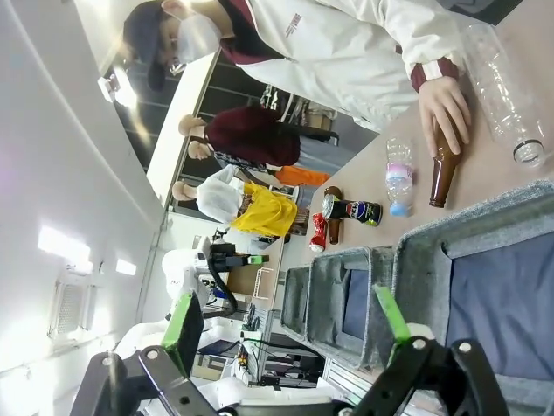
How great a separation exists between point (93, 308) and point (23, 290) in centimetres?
139.5

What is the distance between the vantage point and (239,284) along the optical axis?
277.3cm

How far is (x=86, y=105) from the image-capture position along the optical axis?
7.488 ft

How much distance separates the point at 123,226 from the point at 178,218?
71.21 inches

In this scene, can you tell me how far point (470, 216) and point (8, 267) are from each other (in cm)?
236.9

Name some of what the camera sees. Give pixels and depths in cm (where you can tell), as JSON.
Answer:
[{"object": "grey woven-fabric square basket", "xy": [468, 232], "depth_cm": 37.3}, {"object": "brown glass bottle", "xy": [442, 173]}, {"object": "desk", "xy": [481, 185], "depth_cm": 39.2}]

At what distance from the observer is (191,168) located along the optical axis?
5.49 metres

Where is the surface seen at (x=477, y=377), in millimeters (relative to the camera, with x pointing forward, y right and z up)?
(72, 60, -50)

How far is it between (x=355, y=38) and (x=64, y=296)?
2.94 meters

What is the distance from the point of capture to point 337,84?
2.392 feet

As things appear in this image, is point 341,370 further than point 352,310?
Yes

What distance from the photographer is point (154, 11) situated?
562 millimetres

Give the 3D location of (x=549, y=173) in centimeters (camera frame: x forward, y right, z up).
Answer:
(27.0, 31.5, 4.2)

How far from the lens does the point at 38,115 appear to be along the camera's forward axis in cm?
165.5

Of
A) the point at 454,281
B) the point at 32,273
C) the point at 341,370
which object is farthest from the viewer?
the point at 32,273

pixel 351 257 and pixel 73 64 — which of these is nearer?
pixel 351 257

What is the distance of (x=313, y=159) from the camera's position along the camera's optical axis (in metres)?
2.25

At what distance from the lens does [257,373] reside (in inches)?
85.13
